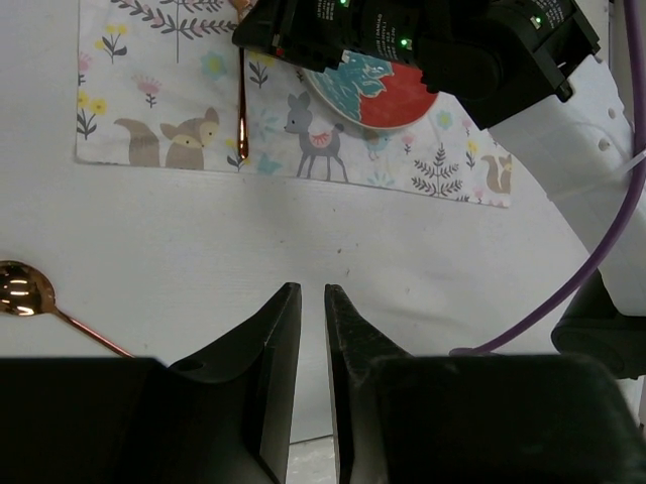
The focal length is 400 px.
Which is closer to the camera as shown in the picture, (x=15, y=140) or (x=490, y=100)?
(x=490, y=100)

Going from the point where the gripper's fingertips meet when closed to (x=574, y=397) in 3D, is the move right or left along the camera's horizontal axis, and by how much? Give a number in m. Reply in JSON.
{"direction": "right", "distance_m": 0.026}

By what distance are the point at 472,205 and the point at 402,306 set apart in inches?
7.19

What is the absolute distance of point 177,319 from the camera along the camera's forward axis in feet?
1.206

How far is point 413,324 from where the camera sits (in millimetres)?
498

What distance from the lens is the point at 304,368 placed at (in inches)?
16.80

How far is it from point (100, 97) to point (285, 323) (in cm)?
33.4

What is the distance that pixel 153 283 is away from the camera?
0.359 meters

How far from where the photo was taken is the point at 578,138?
23.8cm

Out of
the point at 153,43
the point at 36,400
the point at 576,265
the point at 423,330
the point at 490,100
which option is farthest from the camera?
the point at 576,265

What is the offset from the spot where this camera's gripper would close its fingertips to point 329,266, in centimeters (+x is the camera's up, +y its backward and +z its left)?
(-0.5, -29.4, -1.0)

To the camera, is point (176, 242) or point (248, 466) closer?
point (248, 466)

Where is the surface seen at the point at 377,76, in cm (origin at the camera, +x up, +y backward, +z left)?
(20.4, -46.8, -6.1)

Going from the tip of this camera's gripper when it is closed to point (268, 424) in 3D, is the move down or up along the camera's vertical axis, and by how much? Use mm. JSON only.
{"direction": "down", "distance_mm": 21}

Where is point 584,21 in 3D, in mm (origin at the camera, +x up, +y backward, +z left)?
(138, -239, -159)

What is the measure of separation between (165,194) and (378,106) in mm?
258

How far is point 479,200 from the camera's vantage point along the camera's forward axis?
1.822ft

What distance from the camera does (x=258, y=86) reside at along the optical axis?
0.405 m

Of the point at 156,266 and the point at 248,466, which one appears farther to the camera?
the point at 156,266

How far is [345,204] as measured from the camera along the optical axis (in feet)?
1.490

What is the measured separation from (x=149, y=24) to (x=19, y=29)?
0.327ft

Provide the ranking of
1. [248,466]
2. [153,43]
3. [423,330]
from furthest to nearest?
[423,330] → [153,43] → [248,466]

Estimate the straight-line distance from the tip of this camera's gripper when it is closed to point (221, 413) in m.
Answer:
0.100

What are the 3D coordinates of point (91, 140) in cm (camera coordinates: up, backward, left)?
(9.2, -33.7, 20.2)

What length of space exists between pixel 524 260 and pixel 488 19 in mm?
463

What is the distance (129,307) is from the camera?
34.9cm

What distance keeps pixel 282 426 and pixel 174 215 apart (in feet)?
0.997
